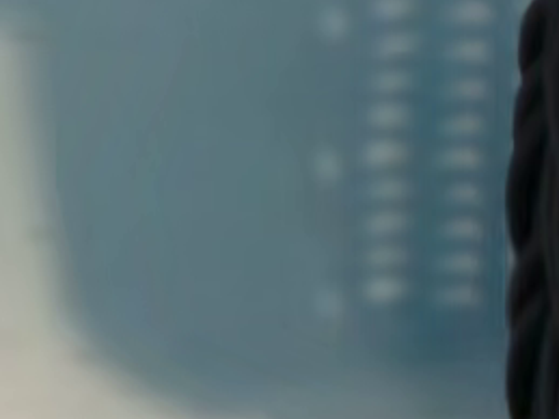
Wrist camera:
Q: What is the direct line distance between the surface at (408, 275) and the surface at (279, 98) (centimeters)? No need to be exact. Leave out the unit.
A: 4
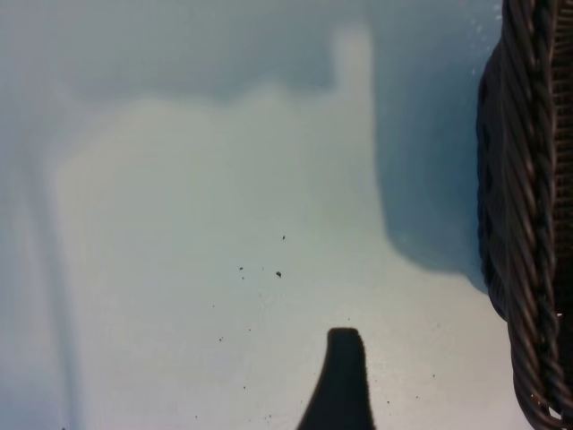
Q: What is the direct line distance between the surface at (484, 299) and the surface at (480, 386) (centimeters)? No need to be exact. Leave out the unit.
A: 5
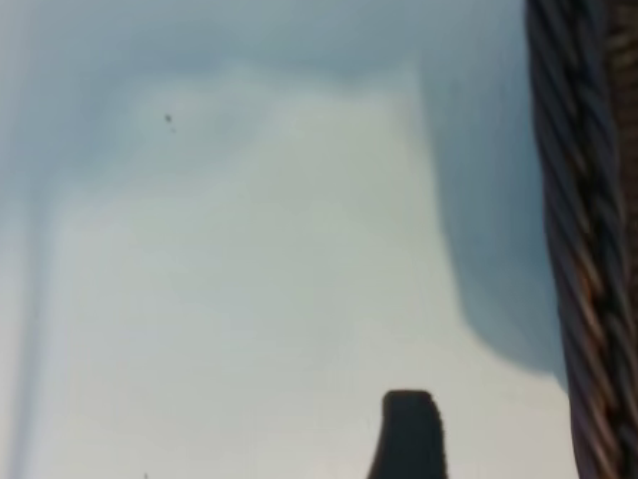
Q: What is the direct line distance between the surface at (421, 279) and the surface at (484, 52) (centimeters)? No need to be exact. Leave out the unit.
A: 9
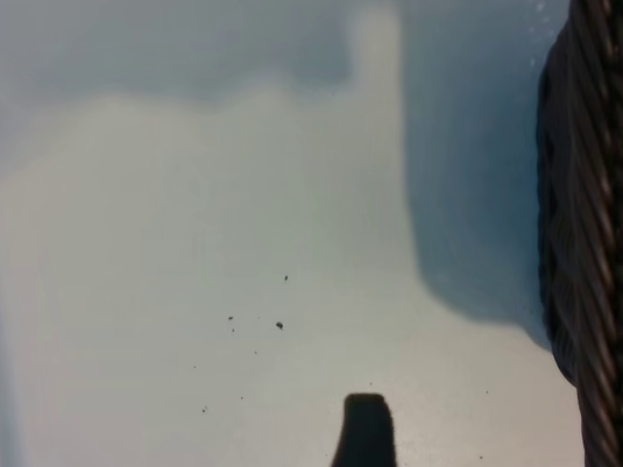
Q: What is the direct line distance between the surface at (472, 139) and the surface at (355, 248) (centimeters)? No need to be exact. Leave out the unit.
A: 6
